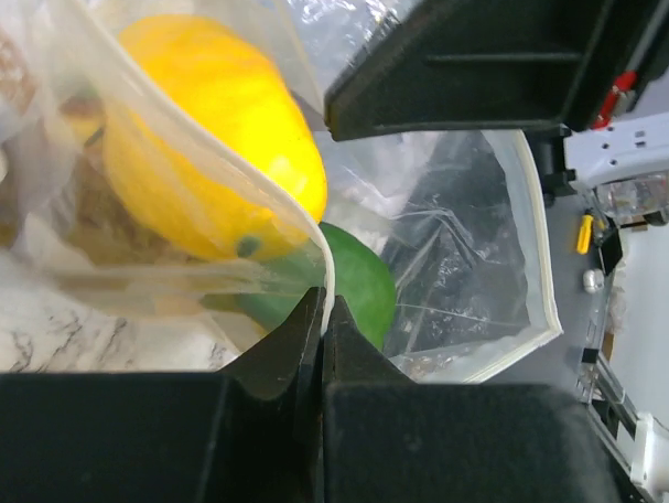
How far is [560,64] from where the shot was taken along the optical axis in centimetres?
13.7

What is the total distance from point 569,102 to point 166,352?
293mm

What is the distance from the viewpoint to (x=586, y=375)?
0.81 metres

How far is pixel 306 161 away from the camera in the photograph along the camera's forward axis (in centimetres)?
14.0

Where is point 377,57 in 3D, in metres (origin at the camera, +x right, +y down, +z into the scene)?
(0.013, -0.058, 0.129)

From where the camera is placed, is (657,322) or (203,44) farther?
(657,322)

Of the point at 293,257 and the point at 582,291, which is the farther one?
the point at 582,291

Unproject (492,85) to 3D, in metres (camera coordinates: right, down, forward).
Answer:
(0.053, -0.056, 0.144)

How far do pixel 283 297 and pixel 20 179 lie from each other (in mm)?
199

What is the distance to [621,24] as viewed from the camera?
121mm

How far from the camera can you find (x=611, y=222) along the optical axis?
37.79 inches

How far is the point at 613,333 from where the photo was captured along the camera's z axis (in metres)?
2.51

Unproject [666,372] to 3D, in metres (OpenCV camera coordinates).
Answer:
(1.792, 0.652, 2.272)

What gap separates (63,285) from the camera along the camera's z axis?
27.3 centimetres

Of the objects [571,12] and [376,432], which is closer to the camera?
[376,432]

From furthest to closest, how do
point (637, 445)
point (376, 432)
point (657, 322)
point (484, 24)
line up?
point (657, 322)
point (637, 445)
point (484, 24)
point (376, 432)

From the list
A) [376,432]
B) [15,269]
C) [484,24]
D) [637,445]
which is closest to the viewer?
[376,432]

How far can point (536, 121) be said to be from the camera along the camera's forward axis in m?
0.14

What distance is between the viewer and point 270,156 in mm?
134

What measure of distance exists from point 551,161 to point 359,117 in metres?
0.40

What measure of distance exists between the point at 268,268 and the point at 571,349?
0.79 m

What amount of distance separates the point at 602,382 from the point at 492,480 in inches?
39.47

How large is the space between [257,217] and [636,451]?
1.08 m
